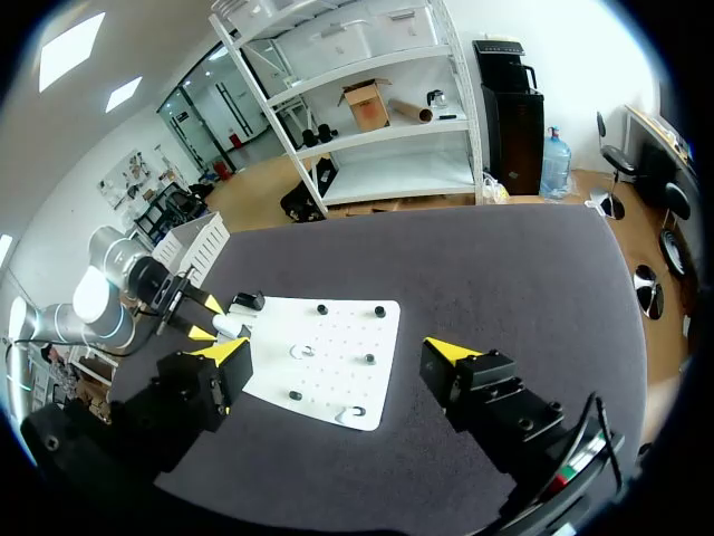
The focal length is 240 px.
Q1. From where this photo was taken, how far away is the surface at 362,242 (centimetres)? Answer in JSON.
A1. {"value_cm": 38.9}

Q2. Now find how far the surface at 340,382 is from the surface at 362,242. (Unit: centimetres) Answer in JSON.
A2. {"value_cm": 22.5}

Q3. Estimate how far the surface at 355,266 lies from the surface at 319,104 in the physical scene. (Unit: centimetres) Answer in JSON.
A3. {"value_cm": 166.3}

Q4. what's the gap in depth from the surface at 340,382 to the surface at 190,199
(Unit: centimetres) Answer in JSON.
A4. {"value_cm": 214.2}

Q5. camera to the surface at 319,104 distance pls
(Unit: centimetres) Answer in JSON.
A5. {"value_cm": 150.4}

